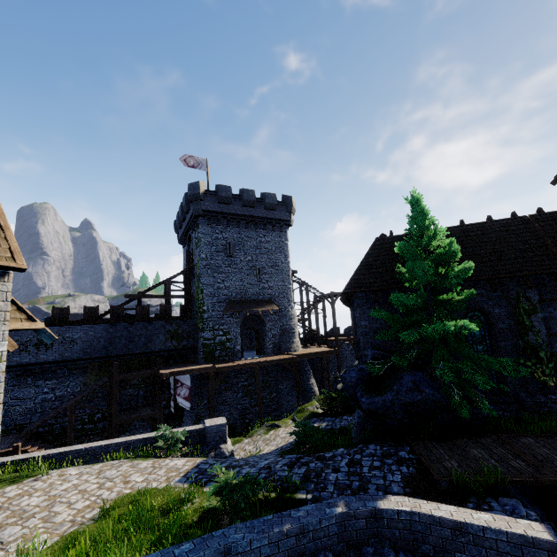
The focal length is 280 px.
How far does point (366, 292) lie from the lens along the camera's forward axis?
1495cm

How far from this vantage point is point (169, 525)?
250 inches

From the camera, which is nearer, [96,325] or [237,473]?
[237,473]

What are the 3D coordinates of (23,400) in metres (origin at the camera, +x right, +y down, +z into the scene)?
(-18.59, 8.91, 20.73)

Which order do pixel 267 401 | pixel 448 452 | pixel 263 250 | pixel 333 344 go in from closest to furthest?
pixel 448 452 < pixel 267 401 < pixel 263 250 < pixel 333 344

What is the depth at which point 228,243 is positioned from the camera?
28357mm

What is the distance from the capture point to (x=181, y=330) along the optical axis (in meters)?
26.8

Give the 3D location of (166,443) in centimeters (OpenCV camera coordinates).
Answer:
(-486, 712, 1225)

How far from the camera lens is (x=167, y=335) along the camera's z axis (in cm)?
2616

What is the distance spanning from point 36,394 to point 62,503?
17.9 metres

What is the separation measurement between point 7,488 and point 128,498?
4.52 metres

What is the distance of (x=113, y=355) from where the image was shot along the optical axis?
23.7m

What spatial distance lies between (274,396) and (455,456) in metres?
20.0

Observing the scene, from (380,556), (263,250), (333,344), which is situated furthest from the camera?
(333,344)

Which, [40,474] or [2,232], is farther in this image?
[40,474]

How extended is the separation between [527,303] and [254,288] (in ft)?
69.4

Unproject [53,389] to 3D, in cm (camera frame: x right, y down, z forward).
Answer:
(-1718, 845, 2171)

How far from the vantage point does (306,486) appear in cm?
785

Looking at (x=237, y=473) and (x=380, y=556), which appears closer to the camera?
(x=380, y=556)

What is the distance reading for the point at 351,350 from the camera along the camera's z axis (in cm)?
3741

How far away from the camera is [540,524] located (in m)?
5.06

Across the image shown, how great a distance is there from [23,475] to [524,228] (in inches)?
927

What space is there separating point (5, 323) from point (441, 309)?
12.9 m
